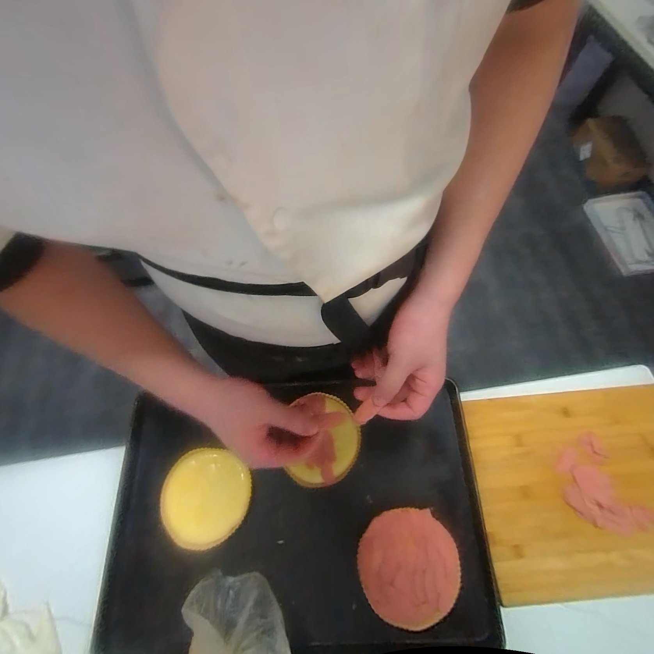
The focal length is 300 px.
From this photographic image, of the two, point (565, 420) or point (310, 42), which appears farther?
point (565, 420)

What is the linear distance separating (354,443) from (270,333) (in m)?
0.310

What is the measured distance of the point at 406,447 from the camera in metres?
0.545

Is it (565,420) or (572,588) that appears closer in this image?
(572,588)

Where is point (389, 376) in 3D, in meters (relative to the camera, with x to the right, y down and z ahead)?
(0.068, 0.054, 0.323)

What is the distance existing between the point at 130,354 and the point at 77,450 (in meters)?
0.441

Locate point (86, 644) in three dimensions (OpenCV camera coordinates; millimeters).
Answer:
(-371, 489, 459)

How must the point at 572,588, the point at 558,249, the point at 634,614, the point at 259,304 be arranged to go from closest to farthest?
the point at 259,304
the point at 572,588
the point at 634,614
the point at 558,249

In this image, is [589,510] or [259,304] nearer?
[259,304]

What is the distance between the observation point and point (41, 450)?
1.660 ft

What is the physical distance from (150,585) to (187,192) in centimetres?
61.3

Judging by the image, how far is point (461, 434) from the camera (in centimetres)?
53.8

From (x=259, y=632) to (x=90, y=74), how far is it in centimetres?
53.8

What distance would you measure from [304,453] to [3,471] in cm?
83.2

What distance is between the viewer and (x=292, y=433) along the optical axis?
0.329 m

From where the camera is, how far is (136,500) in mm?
504

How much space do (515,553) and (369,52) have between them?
0.636m

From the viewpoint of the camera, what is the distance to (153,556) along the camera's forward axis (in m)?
0.493

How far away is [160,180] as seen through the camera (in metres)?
0.150

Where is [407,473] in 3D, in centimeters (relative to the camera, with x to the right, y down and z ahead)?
(14.3, 25.8, 52.6)

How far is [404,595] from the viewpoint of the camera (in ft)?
1.443

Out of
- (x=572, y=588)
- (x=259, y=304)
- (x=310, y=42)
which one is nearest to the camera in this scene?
(x=310, y=42)

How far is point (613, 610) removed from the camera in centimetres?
51.8
